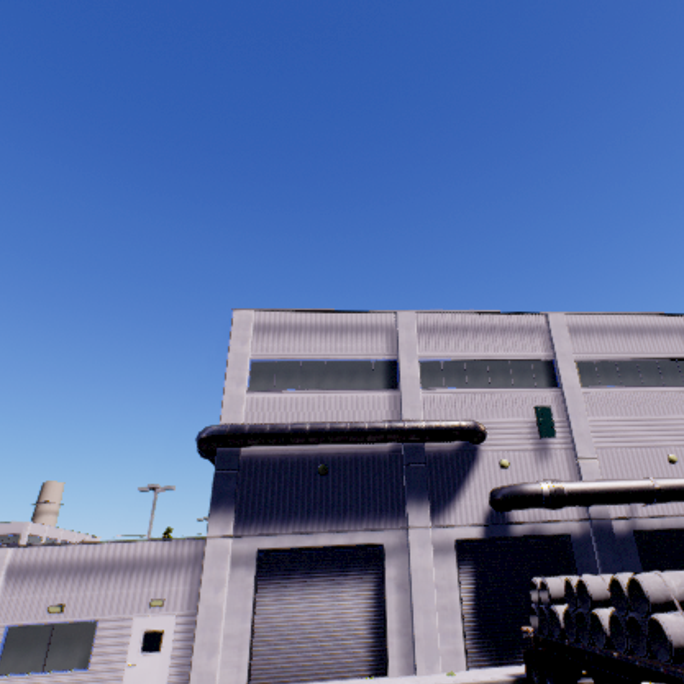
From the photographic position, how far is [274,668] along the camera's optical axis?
69.6 ft

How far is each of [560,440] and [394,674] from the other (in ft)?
38.3

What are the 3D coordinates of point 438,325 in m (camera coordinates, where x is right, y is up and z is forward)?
(5.05, 0.73, 26.51)

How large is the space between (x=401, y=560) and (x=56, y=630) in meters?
12.7

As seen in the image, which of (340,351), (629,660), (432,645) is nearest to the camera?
(629,660)

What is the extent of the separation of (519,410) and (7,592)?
2147 cm

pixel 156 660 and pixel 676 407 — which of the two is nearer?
pixel 156 660

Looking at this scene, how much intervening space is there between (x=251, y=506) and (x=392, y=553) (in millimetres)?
6085

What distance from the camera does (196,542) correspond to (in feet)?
74.0

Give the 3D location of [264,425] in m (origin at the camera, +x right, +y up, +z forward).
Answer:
(-3.09, -3.54, 23.29)

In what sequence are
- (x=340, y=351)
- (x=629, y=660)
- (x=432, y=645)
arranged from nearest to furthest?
(x=629, y=660), (x=432, y=645), (x=340, y=351)

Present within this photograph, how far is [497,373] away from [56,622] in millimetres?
20161

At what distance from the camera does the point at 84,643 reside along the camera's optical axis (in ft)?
70.2

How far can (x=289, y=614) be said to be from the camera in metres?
21.9

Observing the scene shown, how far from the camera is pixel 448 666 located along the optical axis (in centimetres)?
2094

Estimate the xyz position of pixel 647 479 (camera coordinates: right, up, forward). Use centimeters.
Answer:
(1335, -609, 2233)

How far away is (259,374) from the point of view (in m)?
25.5

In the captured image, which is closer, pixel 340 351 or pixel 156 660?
pixel 156 660

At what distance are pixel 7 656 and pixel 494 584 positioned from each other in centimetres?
1788

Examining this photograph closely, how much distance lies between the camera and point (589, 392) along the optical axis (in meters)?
25.2

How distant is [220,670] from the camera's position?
68.7 ft

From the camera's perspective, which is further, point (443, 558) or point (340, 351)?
point (340, 351)

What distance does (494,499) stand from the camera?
74.9ft
